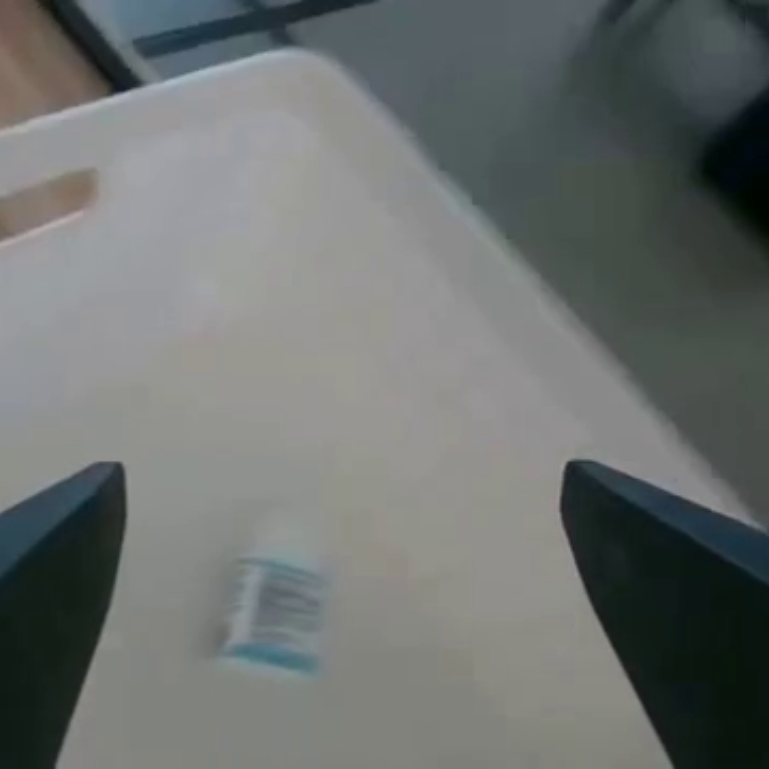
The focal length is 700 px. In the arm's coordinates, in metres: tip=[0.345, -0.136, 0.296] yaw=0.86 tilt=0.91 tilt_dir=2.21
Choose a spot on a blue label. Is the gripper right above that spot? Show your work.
Blue label: pixel (274, 609)
Spot straight below the gripper: (162, 696)
Error right in the image ≈ 0.050 m
Error up in the image ≈ 0.040 m
Image right, in the arm's axes = (cos(yaw), sin(yaw)) = (cos(0.86), sin(0.86)) = (0.652, 0.758)
Image up, in the arm's axes = (-sin(yaw), cos(yaw)) = (-0.758, 0.652)
Move = error right · image right + error up · image up = 0.050 · (0.652, 0.758) + 0.040 · (-0.758, 0.652) = (0.002, 0.064) m
Target = tip + move = (0.345, -0.136) + (0.002, 0.064) = (0.347, -0.072) m
Length of the move = √(0.002² + 0.064²) = 0.064 m
Lined up (within 0.02 m)? 0.064 ≥ 0.02, so no
